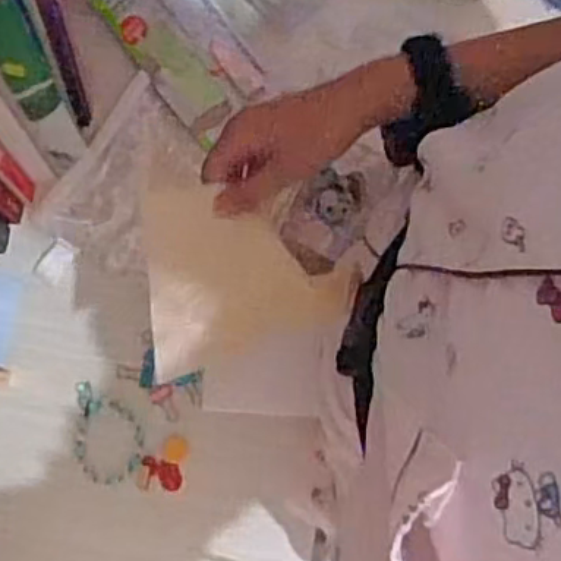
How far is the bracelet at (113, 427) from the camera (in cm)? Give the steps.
Endpoints: (109, 383), (109, 486)
Real span ≈ 9.1 cm
Span in pixels = 486 - 383 = 103 px
Focal length ≈ 850 px
Depth = focal length * real span / span in pixels = 850 * 9.1 / 103 = 75.1 cm
